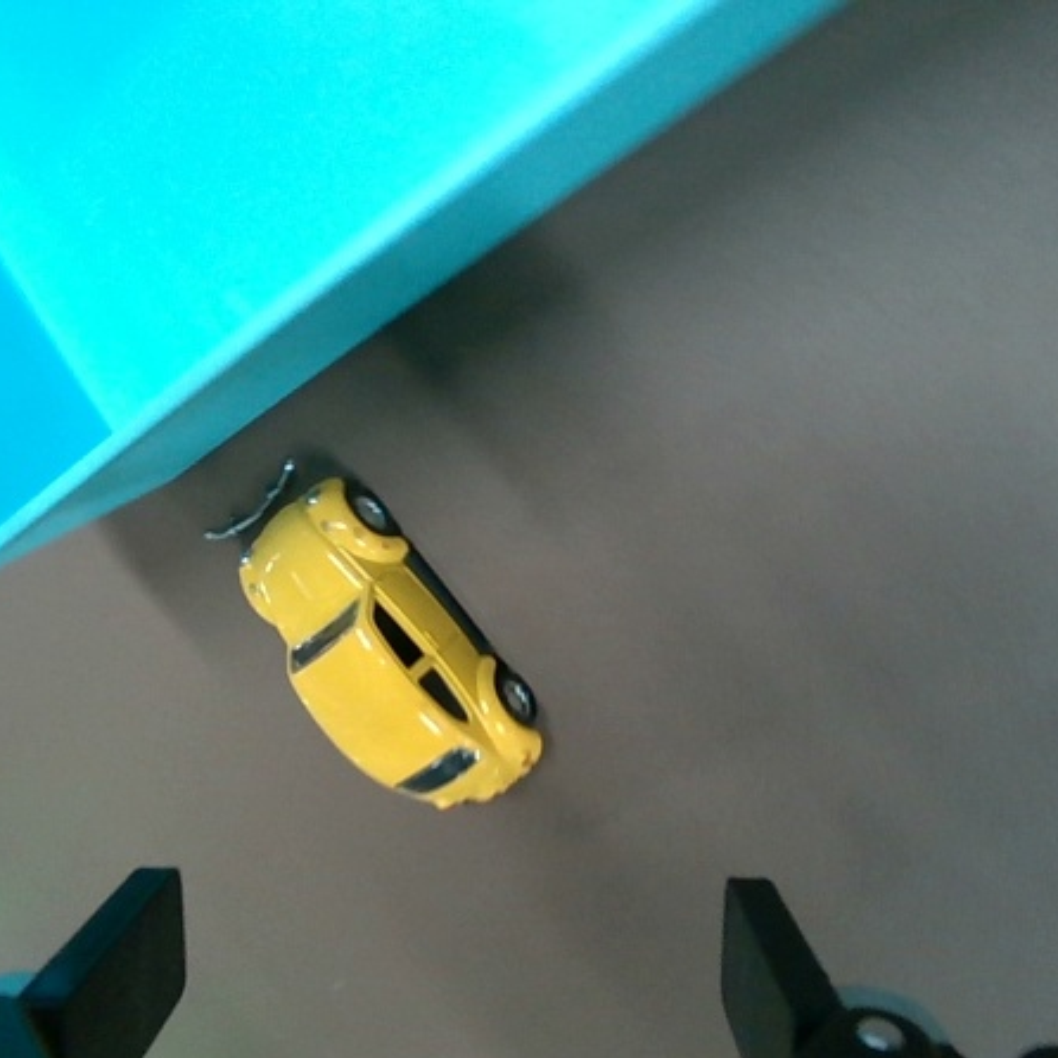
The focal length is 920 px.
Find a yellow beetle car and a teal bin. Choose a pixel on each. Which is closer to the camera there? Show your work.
Yellow beetle car: at (397, 674), depth ≈ 24.8 cm
Teal bin: at (34, 214), depth ≈ 27.3 cm
Compare the depths: 24.8 < 27.3
Closer: yellow beetle car
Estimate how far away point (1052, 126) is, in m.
0.195
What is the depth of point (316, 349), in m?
0.214
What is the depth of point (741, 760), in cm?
26.4
